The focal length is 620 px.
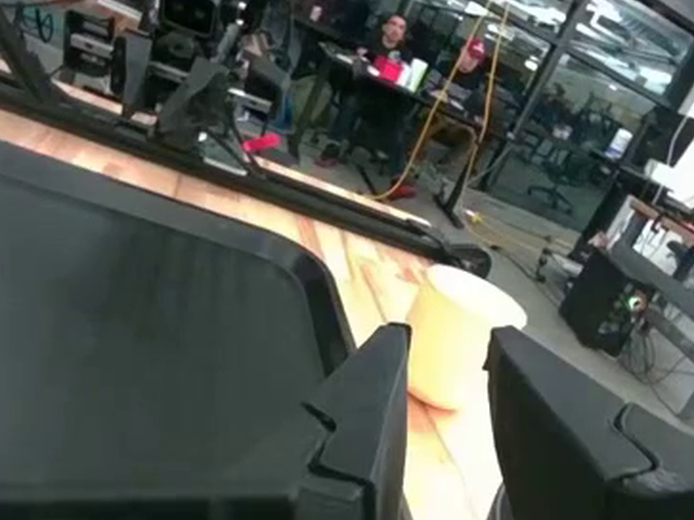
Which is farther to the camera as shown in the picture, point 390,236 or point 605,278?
point 605,278

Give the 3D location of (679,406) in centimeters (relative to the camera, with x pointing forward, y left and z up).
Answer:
(278.1, -155.8, -68.6)

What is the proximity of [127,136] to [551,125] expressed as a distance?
13.459 feet

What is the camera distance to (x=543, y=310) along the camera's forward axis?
323.5 cm

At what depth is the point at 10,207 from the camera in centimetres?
49.6

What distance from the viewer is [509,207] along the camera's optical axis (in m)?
4.52

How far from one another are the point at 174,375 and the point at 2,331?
97 mm

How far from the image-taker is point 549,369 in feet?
0.28

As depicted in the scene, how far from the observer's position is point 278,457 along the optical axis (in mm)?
64

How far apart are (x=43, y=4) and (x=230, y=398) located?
1360 millimetres

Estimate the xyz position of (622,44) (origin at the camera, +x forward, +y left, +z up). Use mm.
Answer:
(4144, -1910, 1493)

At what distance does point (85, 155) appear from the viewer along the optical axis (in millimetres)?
640

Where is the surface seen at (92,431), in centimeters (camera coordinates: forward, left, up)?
(33.1, 12.9, -8.8)

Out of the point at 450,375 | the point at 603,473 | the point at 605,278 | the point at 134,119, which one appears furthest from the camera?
the point at 605,278

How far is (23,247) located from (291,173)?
0.40m

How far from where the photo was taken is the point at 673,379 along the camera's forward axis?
301.6cm

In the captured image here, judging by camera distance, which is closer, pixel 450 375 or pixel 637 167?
pixel 450 375

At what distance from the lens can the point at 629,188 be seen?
10.861ft

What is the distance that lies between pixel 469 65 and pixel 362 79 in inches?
25.62

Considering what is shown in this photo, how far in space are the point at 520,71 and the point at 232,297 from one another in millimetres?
3960

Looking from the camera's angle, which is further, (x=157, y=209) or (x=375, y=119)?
(x=375, y=119)

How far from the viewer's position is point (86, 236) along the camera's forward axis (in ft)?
1.65

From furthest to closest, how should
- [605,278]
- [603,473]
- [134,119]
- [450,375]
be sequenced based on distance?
[605,278] → [134,119] → [450,375] → [603,473]
